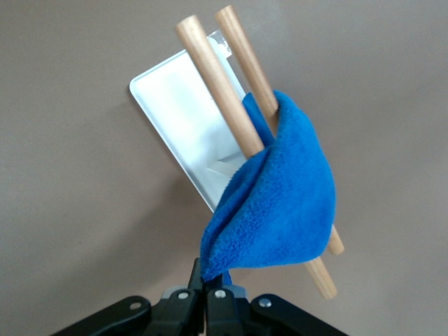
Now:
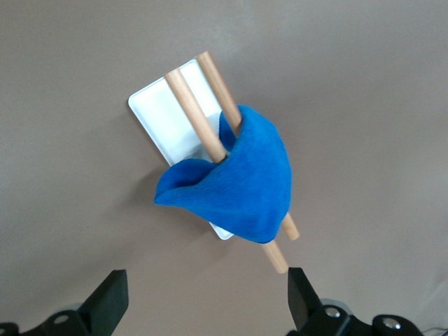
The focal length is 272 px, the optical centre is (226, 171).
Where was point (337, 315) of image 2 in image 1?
on the gripper
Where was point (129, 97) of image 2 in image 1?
[131, 82]
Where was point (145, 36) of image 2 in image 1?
[149, 10]
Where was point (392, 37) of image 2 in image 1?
[431, 18]
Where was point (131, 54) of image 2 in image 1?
[133, 31]
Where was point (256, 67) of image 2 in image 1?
[280, 50]
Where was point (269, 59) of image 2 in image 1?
[294, 40]
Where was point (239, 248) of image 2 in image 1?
hidden
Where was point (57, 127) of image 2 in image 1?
[41, 117]
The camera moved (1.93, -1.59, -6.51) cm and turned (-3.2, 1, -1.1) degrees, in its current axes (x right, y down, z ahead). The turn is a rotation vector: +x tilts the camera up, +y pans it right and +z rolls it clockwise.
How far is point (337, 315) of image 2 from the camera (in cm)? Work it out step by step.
Match in image 1: it moves with the camera, so can't triangulate
Depth ≈ 10.1 cm
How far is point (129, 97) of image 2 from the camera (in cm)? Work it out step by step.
Match in image 1: (131, 82)
Lens distortion: small
Corrected for the turn = (131, 82) rotated by (3.2, -1, 1.1) degrees = (126, 62)
Disparity in y = 62 - 97 = -35 px
Pixels from centre = 62 - 171 = -109 px
Depth = (focal length * move down - pixels from centre * move ahead) / disparity = (272 * (-1.59) - (-109) * (-6.51)) / (-35) = (-432.48 - 709.59) / (-35) = -1142.07 / (-35) = 32.6 cm
